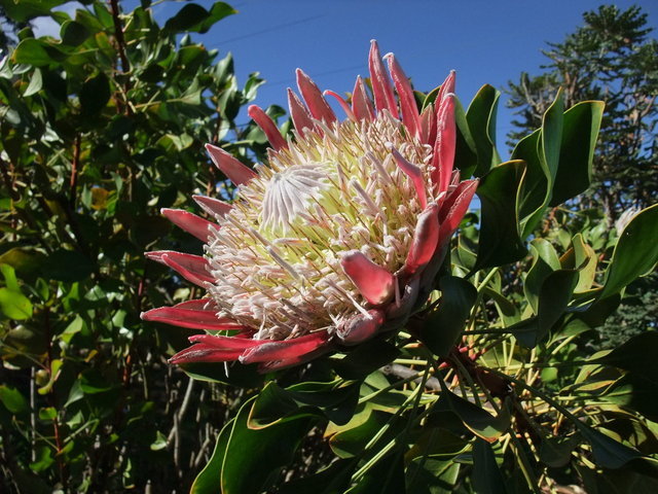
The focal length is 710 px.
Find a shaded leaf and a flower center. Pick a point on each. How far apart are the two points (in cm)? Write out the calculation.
Shaded leaf: at (500, 216), depth ≈ 32.6 cm
Flower center: at (290, 196), depth ≈ 36.9 cm
Difference across the image ≈ 9.9 cm
Depth difference = 36.9 - 32.6 = 4.3 cm
Straight-line distance = sqrt(difference across the image^2 + depth difference^2) = sqrt(9.9^2 + 4.3^2) = 10.8 cm
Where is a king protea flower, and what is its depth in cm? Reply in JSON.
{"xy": [324, 226], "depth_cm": 35.7}
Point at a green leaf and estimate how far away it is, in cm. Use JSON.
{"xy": [540, 166], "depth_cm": 34.4}
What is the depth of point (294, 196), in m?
0.37
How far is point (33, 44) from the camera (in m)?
0.50
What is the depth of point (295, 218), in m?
0.37
